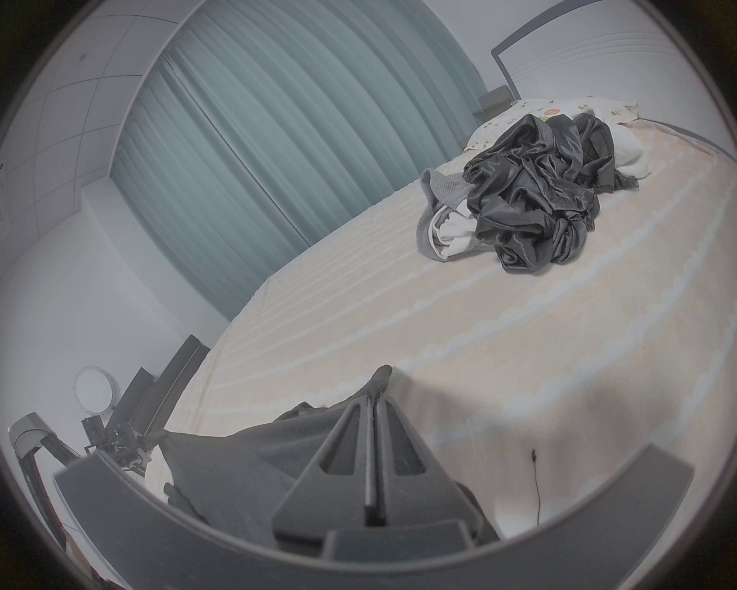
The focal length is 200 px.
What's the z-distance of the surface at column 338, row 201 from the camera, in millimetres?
1371
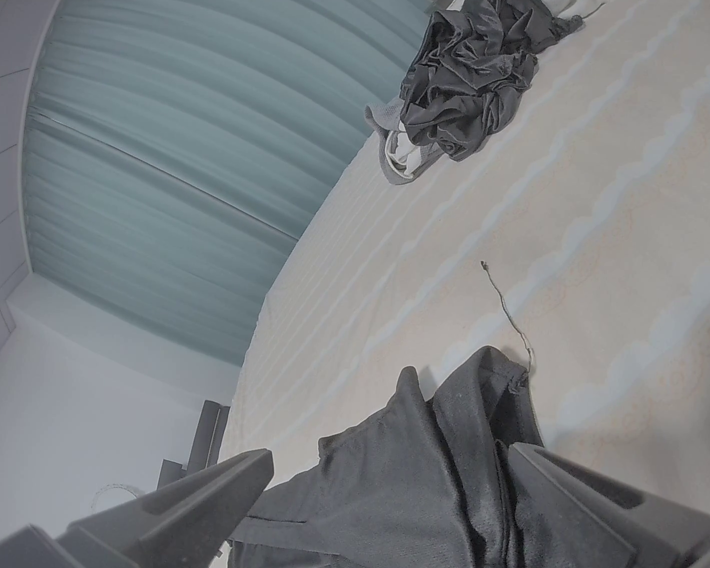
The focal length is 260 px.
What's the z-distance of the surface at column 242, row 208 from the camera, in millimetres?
1629
